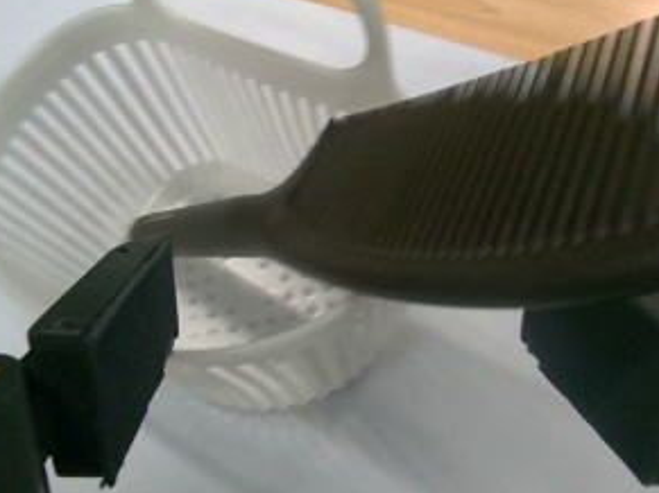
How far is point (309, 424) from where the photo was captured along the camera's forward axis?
0.596 ft

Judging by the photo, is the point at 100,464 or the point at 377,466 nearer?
the point at 100,464

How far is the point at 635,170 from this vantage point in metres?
0.067

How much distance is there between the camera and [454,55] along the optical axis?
253 millimetres

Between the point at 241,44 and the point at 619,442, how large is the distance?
5.13 inches

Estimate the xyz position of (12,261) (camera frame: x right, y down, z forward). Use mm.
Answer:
(-90, 4, 135)

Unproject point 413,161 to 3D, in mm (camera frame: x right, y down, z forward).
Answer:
(17, -17, 102)

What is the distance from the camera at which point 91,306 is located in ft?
0.230

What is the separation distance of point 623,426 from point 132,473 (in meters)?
0.169

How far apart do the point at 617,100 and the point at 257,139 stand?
13.3 centimetres

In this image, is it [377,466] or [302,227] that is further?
[377,466]

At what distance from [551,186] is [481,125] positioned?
0.079 ft

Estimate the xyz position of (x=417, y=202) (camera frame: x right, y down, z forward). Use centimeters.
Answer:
(1.6, -0.8, 9.3)

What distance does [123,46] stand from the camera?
168 mm

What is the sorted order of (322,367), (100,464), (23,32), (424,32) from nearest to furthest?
1. (100,464)
2. (322,367)
3. (424,32)
4. (23,32)

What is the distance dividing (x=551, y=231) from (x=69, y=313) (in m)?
0.069

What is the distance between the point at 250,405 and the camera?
0.175 metres

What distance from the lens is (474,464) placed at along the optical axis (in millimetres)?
169

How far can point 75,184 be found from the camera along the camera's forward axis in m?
0.182

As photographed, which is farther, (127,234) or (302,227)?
(127,234)

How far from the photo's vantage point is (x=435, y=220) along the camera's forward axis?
0.087m

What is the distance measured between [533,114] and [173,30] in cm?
11.9

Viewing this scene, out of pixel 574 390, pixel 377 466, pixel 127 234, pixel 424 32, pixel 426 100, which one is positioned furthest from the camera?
pixel 424 32
